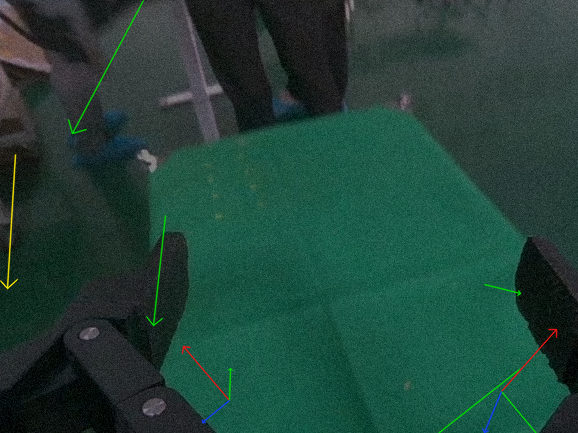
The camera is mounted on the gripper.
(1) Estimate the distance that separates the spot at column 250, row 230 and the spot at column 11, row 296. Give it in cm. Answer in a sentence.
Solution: The spot at column 11, row 296 lies at a distance from the spot at column 250, row 230 of about 98.2 centimeters.
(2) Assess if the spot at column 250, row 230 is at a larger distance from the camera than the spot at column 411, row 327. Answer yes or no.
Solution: yes
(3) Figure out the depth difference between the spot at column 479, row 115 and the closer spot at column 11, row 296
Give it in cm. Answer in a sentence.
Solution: Measured from the camera, the spot at column 479, row 115 sits behind the spot at column 11, row 296 by 45.0 centimeters.
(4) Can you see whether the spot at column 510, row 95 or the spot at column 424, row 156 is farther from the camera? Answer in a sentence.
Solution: Of the spot at column 510, row 95 and the spot at column 424, row 156, the one farther from the camera is the spot at column 510, row 95.
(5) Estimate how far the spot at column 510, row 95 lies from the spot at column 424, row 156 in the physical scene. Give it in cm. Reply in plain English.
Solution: Straight-line distance, the spot at column 424, row 156 to the spot at column 510, row 95: 132.0 centimeters.
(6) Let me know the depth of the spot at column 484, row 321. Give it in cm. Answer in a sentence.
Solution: The distance from the camera to the spot at column 484, row 321 comes out to 66.4 centimeters.
